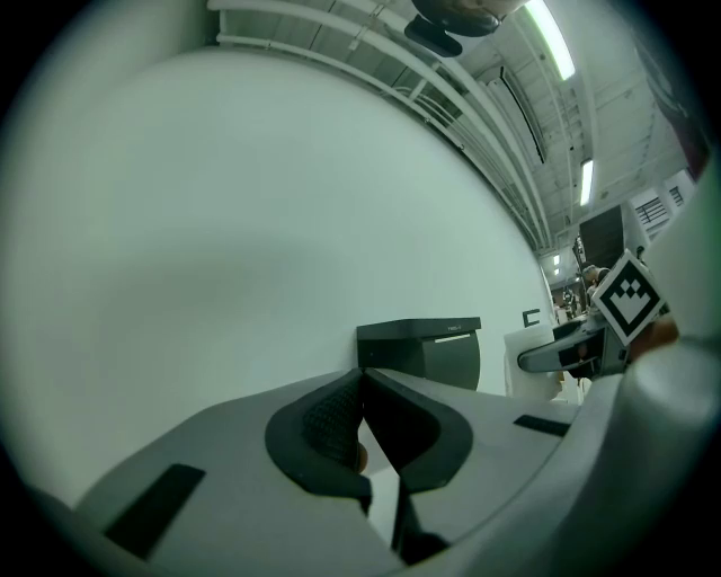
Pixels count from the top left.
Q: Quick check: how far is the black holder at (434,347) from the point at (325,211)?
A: The black holder at (434,347) and the point at (325,211) sit about 10.3 inches from each other.
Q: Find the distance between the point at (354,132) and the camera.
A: The camera sees the point at (354,132) at a depth of 16.5 inches.
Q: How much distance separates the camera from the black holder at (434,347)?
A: Measured from the camera, the black holder at (434,347) is 6.8 inches away.
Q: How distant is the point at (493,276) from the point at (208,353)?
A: The estimated distance from the point at (493,276) to the point at (208,353) is 35.3 inches.
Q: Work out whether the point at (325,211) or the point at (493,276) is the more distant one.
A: Between the point at (325,211) and the point at (493,276), the more distant from the lens is the point at (493,276).
